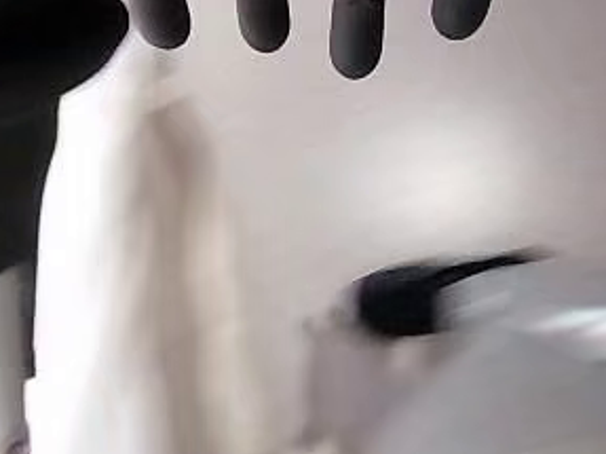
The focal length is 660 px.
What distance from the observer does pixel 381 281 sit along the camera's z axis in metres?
0.666

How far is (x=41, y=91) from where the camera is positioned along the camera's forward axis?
78 millimetres

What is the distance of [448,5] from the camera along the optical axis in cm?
16.9

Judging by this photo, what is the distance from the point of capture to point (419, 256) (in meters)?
0.654

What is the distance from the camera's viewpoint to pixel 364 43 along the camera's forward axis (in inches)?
6.93

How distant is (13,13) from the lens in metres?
0.073

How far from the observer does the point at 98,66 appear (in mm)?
85

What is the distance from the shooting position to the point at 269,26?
0.177 meters

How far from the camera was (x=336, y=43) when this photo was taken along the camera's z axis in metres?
0.178
